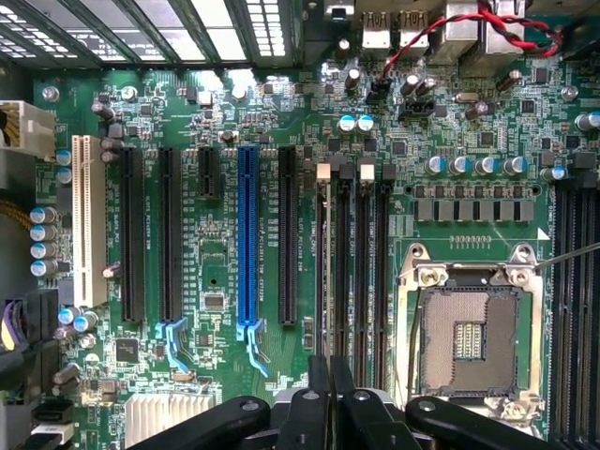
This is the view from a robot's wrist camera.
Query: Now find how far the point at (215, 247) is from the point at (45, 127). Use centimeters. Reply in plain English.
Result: My estimate is 10.4 cm.
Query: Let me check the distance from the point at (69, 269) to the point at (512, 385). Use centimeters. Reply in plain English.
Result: Somewhere around 24.4 cm.
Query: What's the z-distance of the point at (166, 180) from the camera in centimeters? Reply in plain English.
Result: It's about 19.0 cm away.
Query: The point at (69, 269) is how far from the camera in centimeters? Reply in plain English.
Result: Roughly 19.6 cm.
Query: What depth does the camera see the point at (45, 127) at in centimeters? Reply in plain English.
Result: 18.4 cm.
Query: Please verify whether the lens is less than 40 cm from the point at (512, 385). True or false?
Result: True
